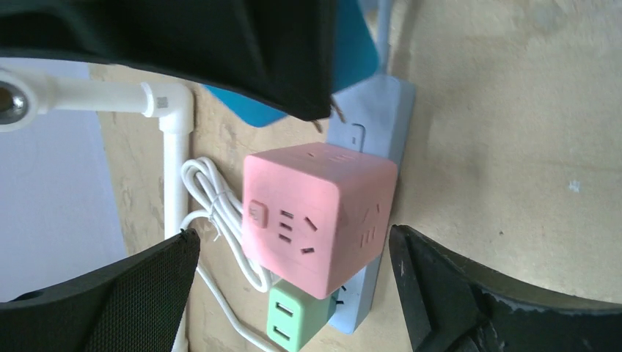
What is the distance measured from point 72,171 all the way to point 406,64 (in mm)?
564

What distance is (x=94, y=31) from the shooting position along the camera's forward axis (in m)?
0.074

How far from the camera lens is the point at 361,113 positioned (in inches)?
7.14

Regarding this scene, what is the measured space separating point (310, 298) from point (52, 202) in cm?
52.0

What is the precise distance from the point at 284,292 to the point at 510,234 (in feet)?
0.421

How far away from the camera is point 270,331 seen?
0.193 meters

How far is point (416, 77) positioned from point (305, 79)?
0.098 meters

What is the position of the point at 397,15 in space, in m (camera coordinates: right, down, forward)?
(0.048, -0.097, 0.187)

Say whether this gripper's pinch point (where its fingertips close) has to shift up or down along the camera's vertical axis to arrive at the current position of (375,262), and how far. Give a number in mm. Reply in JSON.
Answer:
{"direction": "down", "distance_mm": 33}

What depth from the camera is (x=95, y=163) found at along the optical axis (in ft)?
1.769

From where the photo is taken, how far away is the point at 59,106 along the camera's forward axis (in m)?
0.236

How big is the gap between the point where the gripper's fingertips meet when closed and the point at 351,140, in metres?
0.068

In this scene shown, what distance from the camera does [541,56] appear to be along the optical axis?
14.8cm

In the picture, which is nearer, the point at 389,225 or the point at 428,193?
the point at 428,193

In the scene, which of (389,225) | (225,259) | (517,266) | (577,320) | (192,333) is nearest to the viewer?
(577,320)

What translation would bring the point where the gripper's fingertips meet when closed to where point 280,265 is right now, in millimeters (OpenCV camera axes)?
(-10, 19, 9)

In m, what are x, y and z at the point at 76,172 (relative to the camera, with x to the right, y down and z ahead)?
(-0.399, -0.010, 0.519)

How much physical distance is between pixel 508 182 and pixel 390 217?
0.074 m

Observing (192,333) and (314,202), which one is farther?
(192,333)

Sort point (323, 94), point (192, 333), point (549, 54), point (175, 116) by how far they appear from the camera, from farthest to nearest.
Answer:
point (192, 333) → point (175, 116) → point (549, 54) → point (323, 94)

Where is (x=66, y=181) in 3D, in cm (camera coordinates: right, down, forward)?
(-40.7, 0.4, 50.8)

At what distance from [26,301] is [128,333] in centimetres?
2.6

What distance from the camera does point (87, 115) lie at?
21.05 inches

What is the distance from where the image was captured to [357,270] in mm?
166

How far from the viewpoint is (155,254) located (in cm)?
10.3

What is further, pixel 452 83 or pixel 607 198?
pixel 452 83

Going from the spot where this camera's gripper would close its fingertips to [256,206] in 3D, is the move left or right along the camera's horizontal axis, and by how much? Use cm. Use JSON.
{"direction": "left", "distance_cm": 2.2}
